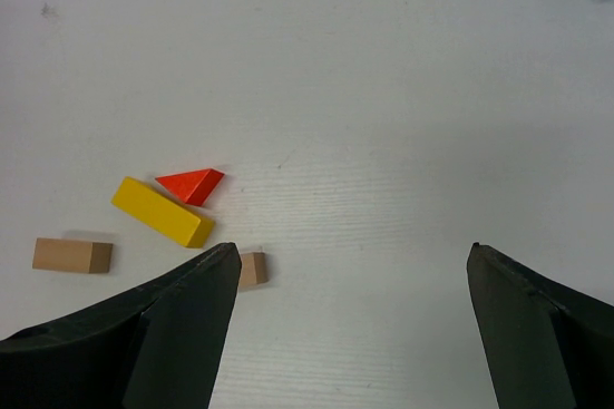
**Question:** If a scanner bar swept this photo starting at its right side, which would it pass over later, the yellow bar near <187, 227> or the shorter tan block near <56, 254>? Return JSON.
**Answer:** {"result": "the shorter tan block"}

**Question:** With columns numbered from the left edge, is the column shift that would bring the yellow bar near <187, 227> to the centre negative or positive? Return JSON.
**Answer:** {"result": "positive"}

